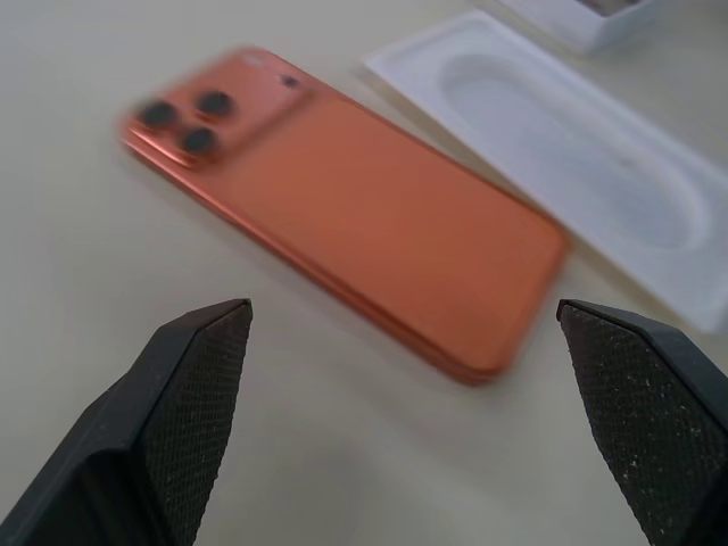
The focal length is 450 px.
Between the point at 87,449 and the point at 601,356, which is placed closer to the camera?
the point at 87,449

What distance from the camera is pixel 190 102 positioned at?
171 millimetres

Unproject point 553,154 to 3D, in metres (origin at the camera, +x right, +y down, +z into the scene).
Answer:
(0.089, -0.056, 0.211)

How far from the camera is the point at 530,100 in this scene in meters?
0.230

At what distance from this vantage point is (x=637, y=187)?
0.207 meters

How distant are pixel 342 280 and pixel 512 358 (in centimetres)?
5.8

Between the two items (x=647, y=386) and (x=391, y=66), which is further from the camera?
(x=391, y=66)

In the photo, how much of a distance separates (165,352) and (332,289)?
0.249 ft

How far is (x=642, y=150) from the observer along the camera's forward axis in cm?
22.0

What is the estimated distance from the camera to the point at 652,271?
7.02 inches

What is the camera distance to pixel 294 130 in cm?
17.7

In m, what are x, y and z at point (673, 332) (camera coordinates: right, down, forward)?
(0.052, 0.010, 0.074)

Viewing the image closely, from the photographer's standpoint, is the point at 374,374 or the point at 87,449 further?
the point at 374,374

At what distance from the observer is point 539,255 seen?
0.162 meters

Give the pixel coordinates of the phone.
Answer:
(354,205)

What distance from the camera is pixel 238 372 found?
0.311 ft

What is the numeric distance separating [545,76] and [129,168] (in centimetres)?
20.4

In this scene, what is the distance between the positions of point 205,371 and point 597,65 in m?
0.280
